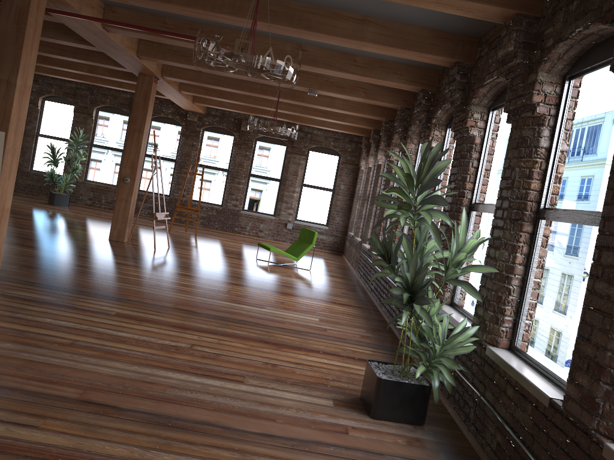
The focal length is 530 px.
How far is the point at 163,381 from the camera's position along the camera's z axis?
3847 mm

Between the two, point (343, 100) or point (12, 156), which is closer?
point (12, 156)

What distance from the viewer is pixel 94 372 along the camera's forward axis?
378 cm

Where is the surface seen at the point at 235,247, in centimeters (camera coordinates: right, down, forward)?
(-162, 95, 1209)

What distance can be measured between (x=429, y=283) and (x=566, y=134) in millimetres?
1406

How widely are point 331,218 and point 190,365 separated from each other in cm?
1060

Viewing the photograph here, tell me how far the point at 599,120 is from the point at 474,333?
182 centimetres

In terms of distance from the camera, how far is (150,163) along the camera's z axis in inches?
577

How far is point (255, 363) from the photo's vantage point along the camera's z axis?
15.0 feet

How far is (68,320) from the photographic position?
480 cm

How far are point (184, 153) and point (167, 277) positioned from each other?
758 cm

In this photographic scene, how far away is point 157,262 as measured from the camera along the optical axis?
846cm

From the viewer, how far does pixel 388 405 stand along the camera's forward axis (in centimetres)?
387

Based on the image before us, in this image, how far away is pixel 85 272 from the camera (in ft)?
22.2

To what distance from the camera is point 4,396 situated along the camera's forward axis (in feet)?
10.5

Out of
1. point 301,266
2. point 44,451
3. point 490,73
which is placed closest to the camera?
point 44,451

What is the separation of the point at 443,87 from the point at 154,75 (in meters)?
5.38

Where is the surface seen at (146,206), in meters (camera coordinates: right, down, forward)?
(-4.39, 0.04, 14.52)

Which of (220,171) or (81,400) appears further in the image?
(220,171)

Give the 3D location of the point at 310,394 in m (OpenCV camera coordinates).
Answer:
(0.03, 1.47, 4.13)

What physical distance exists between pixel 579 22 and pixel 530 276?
1.70m

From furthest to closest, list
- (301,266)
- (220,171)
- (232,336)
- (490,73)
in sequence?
(220,171) > (301,266) > (232,336) > (490,73)

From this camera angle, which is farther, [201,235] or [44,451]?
[201,235]
